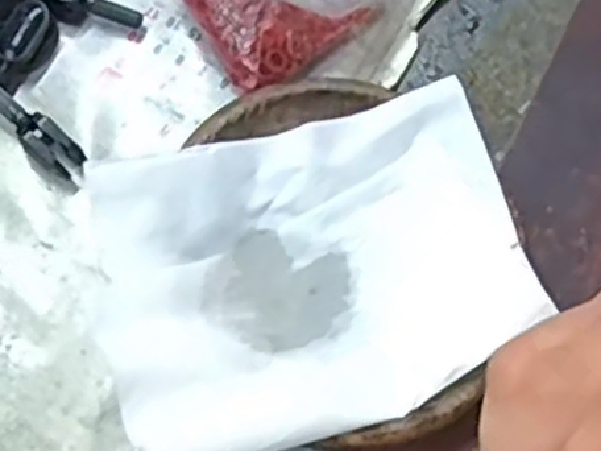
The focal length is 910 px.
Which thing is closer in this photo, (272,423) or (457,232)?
(272,423)

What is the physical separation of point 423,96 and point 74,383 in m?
0.14

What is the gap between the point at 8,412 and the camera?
0.27 meters

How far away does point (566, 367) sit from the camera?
188mm

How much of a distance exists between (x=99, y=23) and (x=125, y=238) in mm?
93

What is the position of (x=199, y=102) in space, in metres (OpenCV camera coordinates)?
(-0.034, -0.042, 0.308)

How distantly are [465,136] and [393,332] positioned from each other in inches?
2.65

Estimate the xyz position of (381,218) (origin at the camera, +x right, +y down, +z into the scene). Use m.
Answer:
(0.026, -0.002, 0.288)

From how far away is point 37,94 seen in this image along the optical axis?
11.98 inches

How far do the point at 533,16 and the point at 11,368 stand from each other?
21.6 cm

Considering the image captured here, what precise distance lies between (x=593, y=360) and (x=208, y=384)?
0.11 m

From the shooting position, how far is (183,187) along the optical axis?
278mm

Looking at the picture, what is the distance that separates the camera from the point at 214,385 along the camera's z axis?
0.841ft

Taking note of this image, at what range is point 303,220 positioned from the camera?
288 mm

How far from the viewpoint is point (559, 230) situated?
0.986ft

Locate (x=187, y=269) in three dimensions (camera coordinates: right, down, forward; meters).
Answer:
(-0.034, 0.013, 0.271)

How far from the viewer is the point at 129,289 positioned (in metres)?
0.26

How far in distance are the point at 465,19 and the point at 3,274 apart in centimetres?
18.3

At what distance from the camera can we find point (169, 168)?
0.911ft
